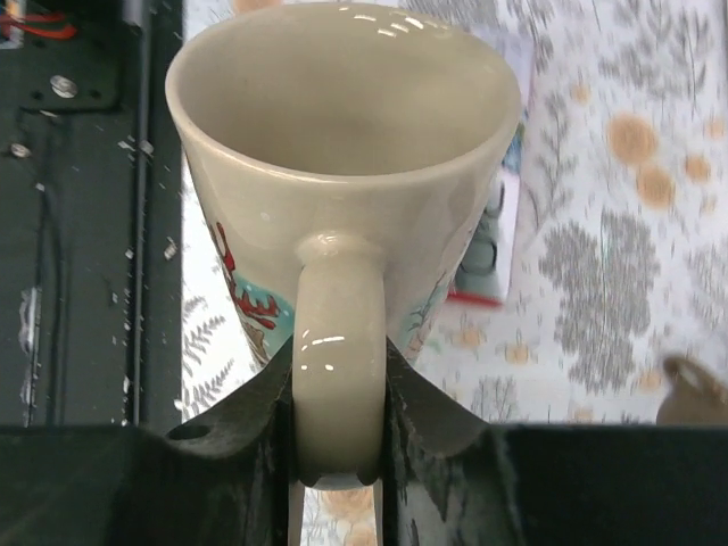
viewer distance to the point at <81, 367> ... 312 mm
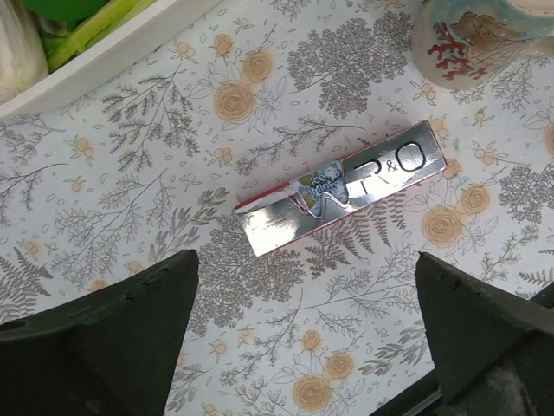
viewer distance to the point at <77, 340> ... 76 mm
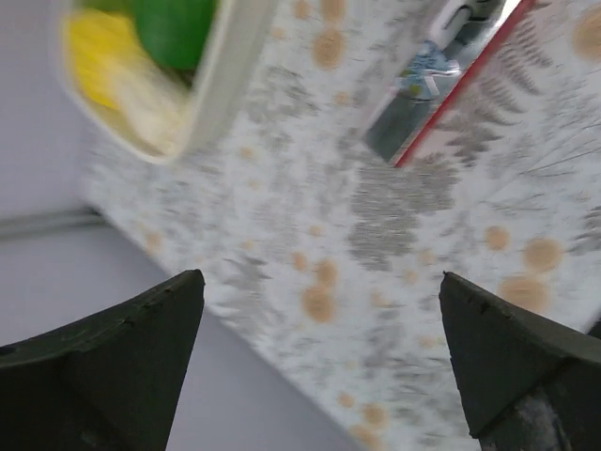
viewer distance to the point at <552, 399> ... 72 mm
